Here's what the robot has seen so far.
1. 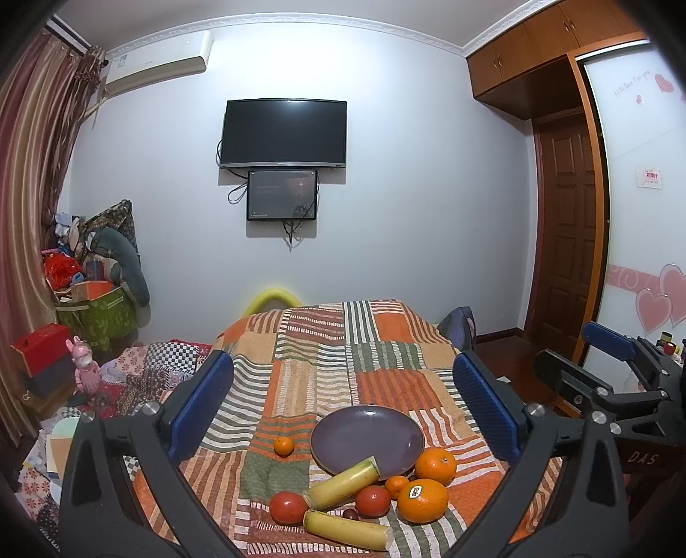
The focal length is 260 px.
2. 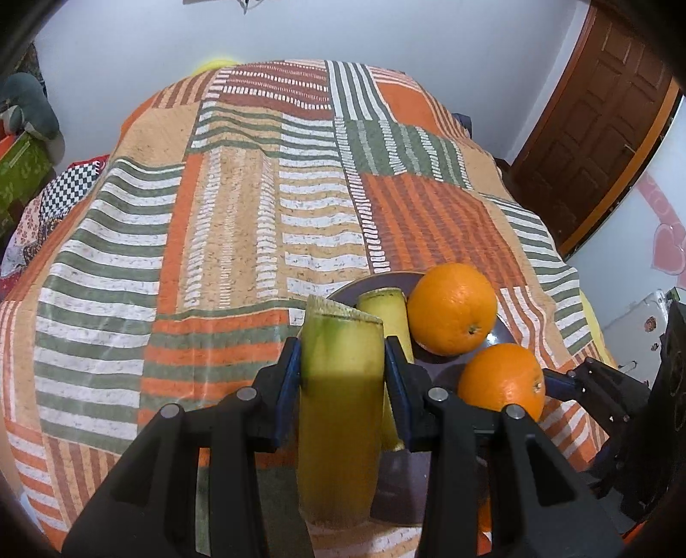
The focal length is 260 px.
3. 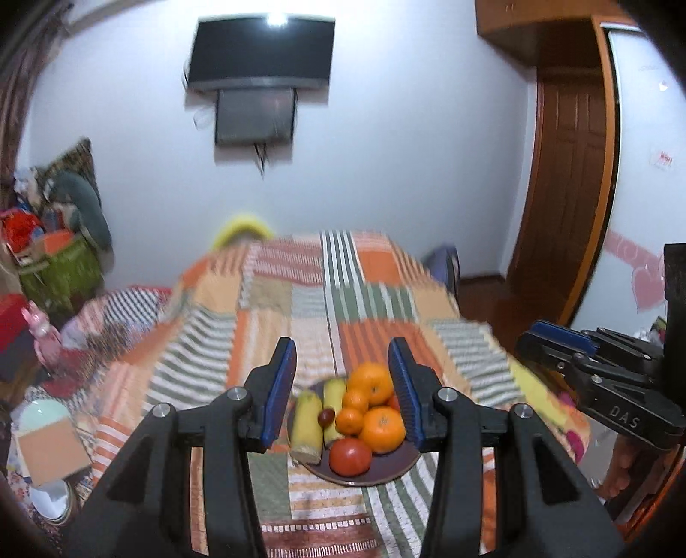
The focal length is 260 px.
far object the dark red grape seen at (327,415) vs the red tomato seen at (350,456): dark red grape
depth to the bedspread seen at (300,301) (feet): 1.9
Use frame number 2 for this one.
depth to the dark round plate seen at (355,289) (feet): 0.6
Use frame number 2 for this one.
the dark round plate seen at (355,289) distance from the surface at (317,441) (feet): 0.4
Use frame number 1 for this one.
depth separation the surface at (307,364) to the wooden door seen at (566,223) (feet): 2.9
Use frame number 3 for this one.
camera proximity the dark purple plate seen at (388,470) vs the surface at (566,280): dark purple plate seen at (388,470)
